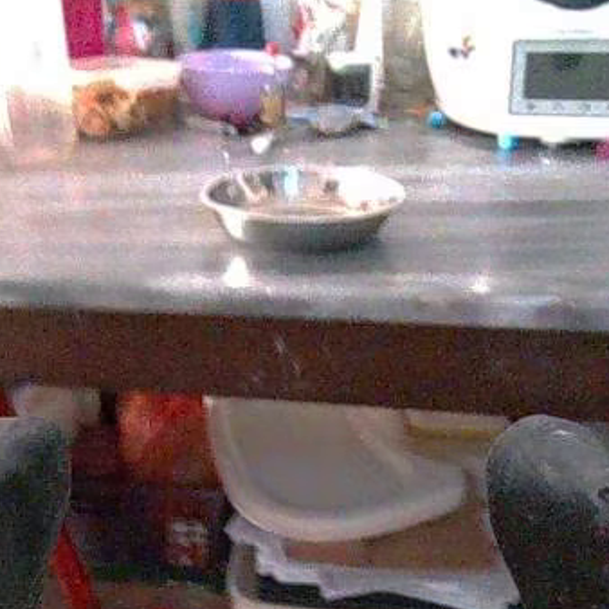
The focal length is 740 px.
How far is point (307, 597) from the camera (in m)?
0.884
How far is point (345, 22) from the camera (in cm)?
89.9
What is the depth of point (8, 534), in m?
0.076
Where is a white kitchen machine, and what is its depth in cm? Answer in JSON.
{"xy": [552, 63], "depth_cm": 70.8}
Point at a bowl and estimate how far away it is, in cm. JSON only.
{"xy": [328, 200], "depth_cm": 53.4}
